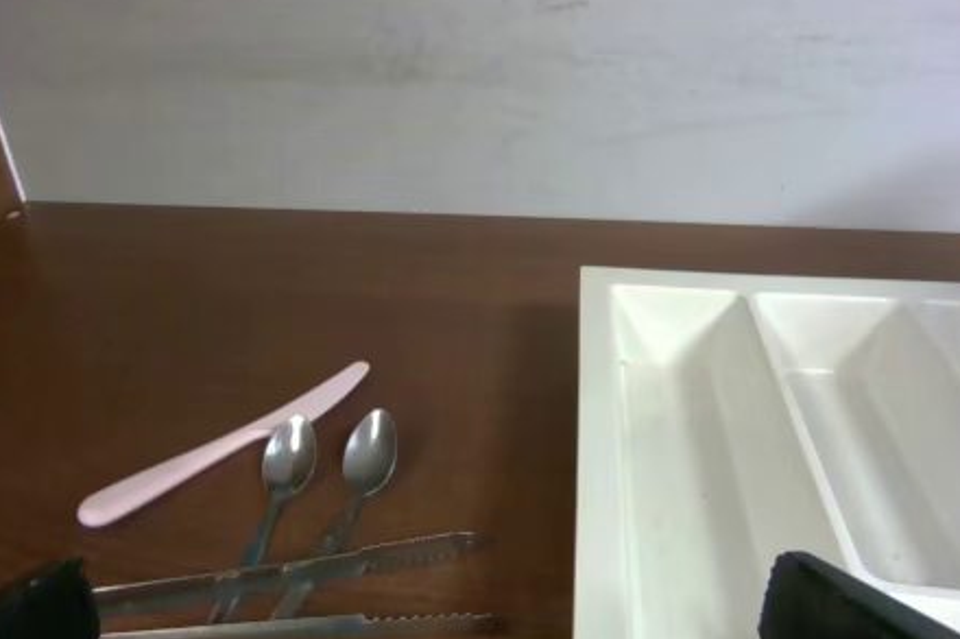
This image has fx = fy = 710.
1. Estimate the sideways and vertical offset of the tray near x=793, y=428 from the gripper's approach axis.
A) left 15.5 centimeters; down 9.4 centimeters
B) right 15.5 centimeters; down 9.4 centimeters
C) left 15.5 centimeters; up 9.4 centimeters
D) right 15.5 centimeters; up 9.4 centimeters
B
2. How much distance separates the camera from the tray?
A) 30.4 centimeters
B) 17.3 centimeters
A
